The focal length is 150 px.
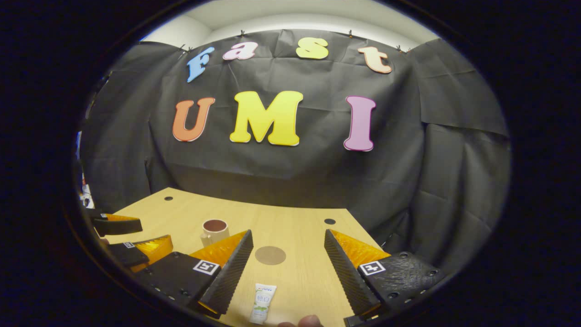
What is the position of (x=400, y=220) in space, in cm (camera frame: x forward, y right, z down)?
(66.5, 68.8, 39.7)

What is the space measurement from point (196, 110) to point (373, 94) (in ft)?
3.21

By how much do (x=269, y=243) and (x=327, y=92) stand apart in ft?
2.59

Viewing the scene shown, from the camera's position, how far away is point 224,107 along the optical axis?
2.170 ft

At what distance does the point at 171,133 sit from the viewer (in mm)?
649

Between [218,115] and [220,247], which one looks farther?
[218,115]

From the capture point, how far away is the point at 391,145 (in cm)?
64.0

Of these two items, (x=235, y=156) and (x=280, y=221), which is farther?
(x=235, y=156)

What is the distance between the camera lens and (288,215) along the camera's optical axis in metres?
0.60

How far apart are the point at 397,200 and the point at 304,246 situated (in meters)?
0.63

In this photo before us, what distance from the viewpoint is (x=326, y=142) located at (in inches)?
26.23

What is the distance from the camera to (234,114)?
2.188 feet

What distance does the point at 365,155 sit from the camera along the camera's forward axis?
2.163 ft

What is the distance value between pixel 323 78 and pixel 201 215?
943 millimetres

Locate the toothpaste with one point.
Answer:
[262, 302]

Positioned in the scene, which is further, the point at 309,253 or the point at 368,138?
the point at 368,138

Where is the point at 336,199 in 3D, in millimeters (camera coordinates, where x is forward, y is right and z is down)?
(700, 235, 205)

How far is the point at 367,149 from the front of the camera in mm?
649

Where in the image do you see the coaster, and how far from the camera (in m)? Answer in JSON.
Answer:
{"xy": [270, 255], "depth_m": 0.339}
